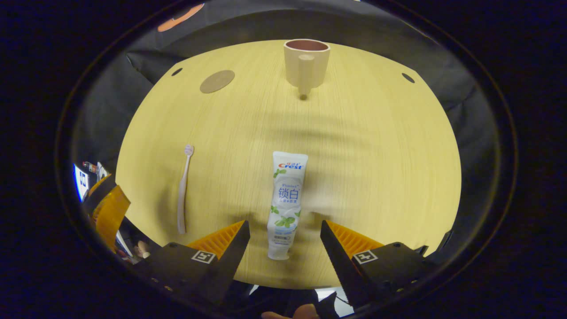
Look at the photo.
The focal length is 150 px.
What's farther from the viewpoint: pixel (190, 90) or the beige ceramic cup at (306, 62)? pixel (190, 90)
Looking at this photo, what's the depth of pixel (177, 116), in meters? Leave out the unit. 0.219
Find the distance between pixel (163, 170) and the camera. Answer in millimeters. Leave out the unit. 192
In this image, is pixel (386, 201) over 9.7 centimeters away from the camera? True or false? true
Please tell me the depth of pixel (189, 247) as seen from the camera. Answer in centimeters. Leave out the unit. 6.8
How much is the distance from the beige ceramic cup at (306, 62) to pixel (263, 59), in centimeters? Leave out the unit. 18.1
